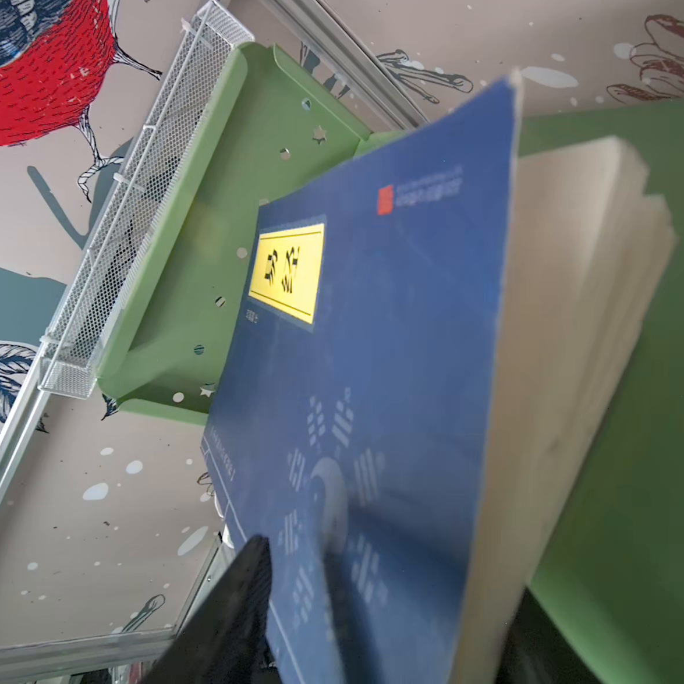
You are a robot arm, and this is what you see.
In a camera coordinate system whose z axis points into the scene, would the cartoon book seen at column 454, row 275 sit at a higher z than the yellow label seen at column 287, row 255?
no
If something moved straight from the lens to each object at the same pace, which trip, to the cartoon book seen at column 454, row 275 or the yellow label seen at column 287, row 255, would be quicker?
the cartoon book
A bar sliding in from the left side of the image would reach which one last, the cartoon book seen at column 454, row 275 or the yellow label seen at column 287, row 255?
the cartoon book
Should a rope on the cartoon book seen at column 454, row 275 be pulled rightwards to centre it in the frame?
no
